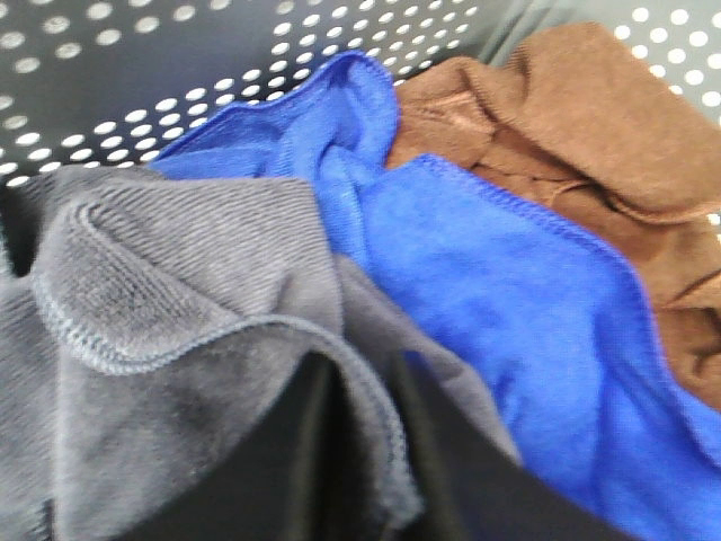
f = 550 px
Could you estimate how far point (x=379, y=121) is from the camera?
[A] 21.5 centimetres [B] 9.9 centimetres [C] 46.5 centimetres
A

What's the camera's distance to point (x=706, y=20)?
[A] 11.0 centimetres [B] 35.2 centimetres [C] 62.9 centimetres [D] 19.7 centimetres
D

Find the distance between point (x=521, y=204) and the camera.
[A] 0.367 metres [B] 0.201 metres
B

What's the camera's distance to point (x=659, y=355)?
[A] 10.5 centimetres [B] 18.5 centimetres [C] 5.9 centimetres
B

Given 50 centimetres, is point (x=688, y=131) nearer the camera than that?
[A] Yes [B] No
A

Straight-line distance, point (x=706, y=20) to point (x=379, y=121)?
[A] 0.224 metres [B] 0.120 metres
B

